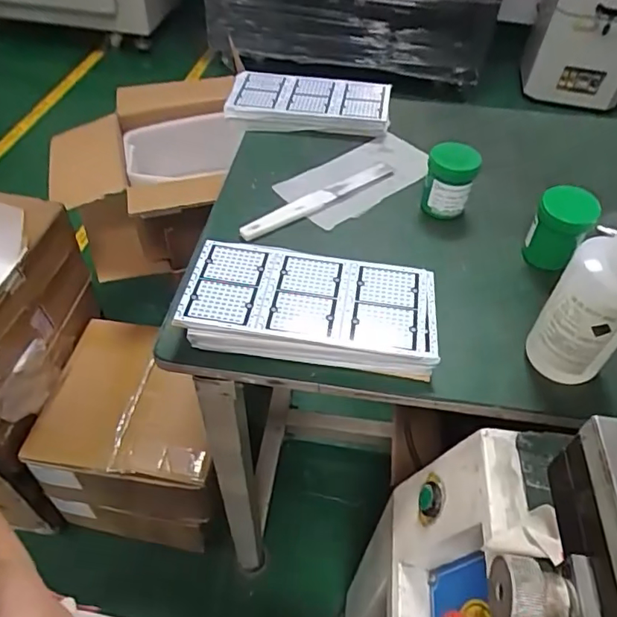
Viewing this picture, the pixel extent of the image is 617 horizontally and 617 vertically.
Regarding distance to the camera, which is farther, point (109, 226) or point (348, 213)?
point (109, 226)

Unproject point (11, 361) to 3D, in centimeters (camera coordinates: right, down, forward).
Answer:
(-47.4, 8.4, 84.4)

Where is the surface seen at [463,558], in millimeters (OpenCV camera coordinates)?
(147, 237, 501)

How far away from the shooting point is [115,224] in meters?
1.22

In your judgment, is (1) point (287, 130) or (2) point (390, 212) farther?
(1) point (287, 130)

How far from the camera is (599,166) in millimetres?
703

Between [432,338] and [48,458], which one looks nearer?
[432,338]

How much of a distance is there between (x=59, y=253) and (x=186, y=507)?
0.51 meters

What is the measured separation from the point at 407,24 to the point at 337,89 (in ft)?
5.97

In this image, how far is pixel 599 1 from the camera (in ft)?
7.18

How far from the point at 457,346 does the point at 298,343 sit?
0.18m

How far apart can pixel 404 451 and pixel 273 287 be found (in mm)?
469

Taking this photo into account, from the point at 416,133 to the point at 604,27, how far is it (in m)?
1.81

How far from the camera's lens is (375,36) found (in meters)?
2.49

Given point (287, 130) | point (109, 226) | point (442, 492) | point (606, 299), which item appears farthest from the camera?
point (109, 226)

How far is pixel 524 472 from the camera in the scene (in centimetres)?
45.6

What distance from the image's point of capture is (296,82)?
0.90 meters

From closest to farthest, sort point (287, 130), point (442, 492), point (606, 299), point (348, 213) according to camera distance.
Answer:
1. point (606, 299)
2. point (442, 492)
3. point (348, 213)
4. point (287, 130)

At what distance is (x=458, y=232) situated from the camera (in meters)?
0.68

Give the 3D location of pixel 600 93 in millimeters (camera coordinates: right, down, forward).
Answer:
(1318, -969, 2382)

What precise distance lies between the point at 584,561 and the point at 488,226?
1.605 feet

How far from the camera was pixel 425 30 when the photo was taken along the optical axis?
243.5 centimetres

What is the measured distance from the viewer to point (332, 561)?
1.10 metres
